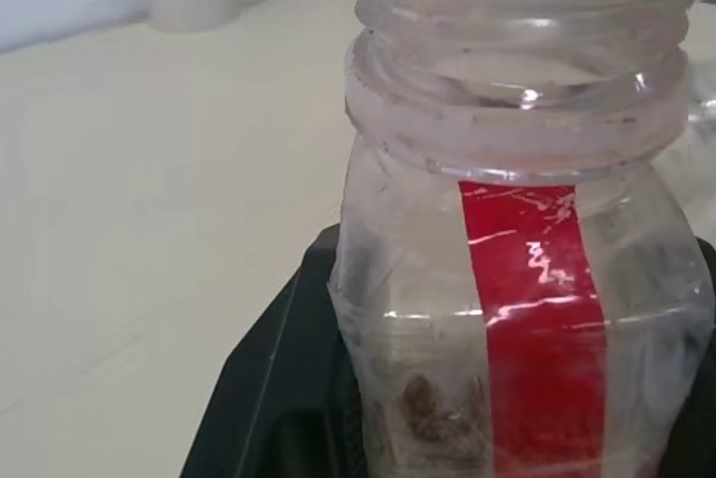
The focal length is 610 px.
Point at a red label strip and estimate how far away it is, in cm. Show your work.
Position in the image: (539, 301)
Endpoints: (490, 362), (606, 350)
Size in pixels = sqrt((606 - 490)^2 + (362 - 350)^2) = 117 px
True size: about 1.1 cm
Distance = focal length * true size / size in pixels = 610 * 1.1 / 117 = 5.7 cm
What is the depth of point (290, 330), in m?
0.067
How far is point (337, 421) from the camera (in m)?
0.059
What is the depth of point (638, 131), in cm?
6.9
